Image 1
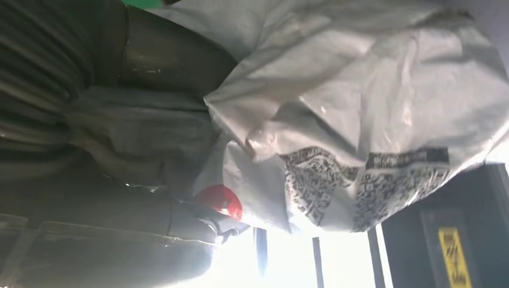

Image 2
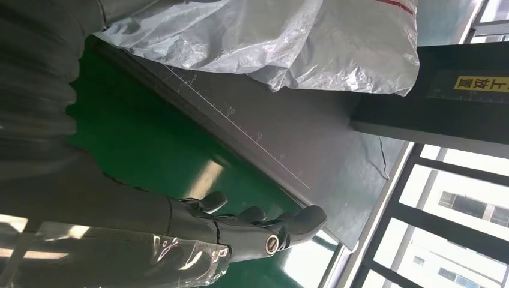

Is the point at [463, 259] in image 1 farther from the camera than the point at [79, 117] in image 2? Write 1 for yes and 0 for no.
1
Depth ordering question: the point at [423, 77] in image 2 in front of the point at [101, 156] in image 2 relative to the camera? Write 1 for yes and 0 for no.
0
